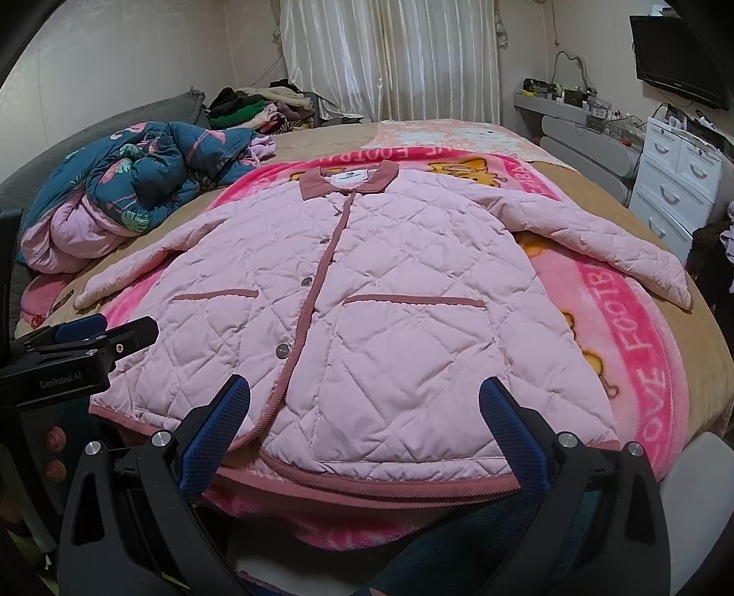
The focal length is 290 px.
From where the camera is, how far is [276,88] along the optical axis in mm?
2014

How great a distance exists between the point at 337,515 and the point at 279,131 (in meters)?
2.39

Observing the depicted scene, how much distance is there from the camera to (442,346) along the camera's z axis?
0.23m

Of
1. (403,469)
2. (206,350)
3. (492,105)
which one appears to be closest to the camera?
(403,469)

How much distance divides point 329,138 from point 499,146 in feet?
2.72

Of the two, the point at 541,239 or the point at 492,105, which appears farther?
the point at 492,105

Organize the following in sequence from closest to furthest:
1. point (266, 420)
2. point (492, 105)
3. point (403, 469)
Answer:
point (403, 469), point (266, 420), point (492, 105)

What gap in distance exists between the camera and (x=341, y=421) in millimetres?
189

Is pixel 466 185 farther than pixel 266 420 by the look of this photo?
Yes

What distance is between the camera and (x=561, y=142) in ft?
4.99

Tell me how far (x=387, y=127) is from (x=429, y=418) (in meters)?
1.58

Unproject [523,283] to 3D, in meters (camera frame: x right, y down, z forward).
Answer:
(0.177, -0.016, 0.286)

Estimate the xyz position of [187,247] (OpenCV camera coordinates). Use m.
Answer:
(-0.358, -0.102, 0.480)

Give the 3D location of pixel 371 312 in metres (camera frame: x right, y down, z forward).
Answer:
(0.004, 0.014, 0.269)

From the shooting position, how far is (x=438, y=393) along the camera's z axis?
0.639 ft

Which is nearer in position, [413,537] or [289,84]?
[413,537]

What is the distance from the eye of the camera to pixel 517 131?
2316mm

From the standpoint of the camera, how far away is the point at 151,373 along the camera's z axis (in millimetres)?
241

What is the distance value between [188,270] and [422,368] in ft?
1.23

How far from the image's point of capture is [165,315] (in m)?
0.30

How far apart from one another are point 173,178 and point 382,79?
2.28m

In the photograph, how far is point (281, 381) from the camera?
0.23 m

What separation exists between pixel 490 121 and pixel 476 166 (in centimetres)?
233.2
